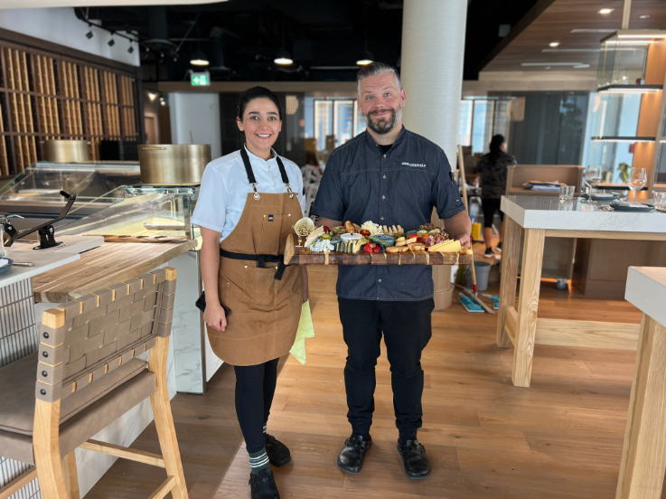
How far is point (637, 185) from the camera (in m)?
3.111
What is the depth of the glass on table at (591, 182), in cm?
329.7
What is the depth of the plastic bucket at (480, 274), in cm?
482.8
